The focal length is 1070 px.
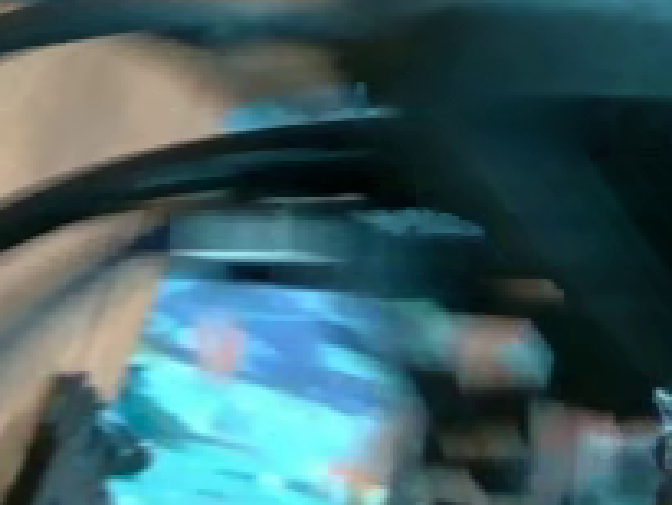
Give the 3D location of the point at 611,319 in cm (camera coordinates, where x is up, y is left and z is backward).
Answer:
(-0.7, -2.9, -12.0)

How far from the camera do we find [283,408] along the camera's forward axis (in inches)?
50.35

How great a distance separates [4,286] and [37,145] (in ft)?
0.344

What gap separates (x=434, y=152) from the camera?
10.9 cm

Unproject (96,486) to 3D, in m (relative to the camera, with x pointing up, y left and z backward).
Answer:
(-0.142, 0.148, -0.657)

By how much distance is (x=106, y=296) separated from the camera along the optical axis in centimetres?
73.5

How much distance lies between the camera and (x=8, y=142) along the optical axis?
651 mm

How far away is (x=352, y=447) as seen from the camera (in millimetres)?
1265

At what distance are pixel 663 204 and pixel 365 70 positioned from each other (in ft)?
0.111

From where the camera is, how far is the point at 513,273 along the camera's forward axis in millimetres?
119

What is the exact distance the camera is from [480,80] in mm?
104

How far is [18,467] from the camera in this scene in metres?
0.619

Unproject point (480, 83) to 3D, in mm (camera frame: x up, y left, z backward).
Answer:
(16, -13, -104)

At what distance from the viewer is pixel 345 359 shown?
1221mm
